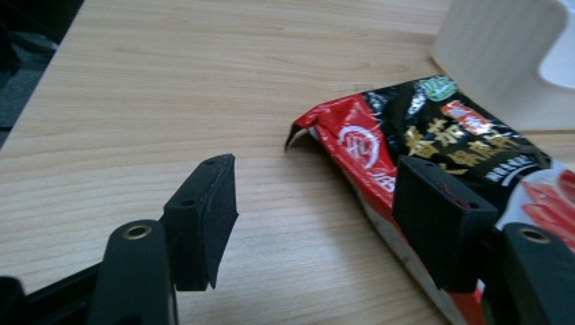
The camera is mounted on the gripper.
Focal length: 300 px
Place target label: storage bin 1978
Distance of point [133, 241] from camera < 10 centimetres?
Yes.
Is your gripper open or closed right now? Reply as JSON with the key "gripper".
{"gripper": "open"}
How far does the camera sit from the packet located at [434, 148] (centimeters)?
Around 18.8 centimetres.
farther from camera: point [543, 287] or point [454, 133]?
Point [454, 133].
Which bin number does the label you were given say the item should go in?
The item should go in storage bin 1978.
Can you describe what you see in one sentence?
A shiny red and black packet with printed characters lies on a light wooden surface, with a white object behind it and two black gripper jaws in the foreground.
